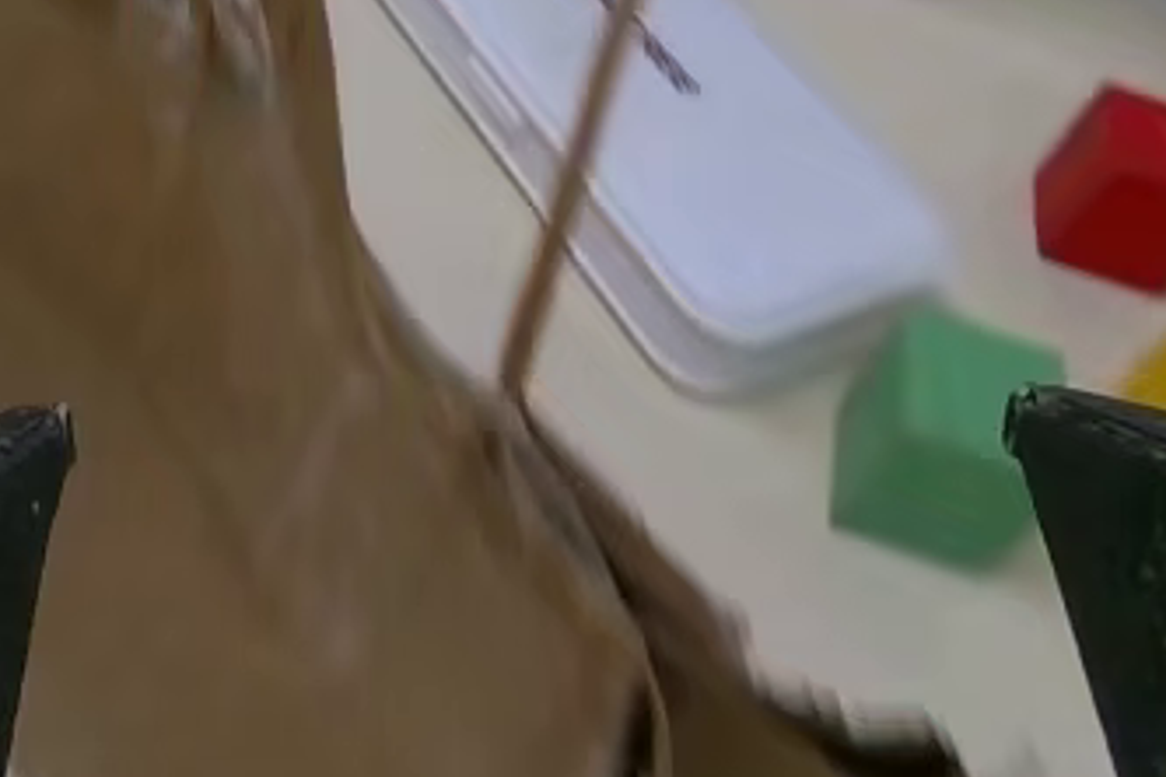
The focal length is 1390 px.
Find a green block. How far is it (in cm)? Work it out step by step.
Location: (929, 484)
Edges: (908, 547), (981, 328)
Size in pixels = sqrt((981 - 908)**2 + (547 - 328)**2) = 231 px
Physical size ~ 5.6 cm
Depth = focal length * physical size / size in pixels = 1390 * 5.6 / 231 = 33.7 cm
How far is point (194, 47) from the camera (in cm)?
19.6
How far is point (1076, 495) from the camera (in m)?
0.093
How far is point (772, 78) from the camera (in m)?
0.399
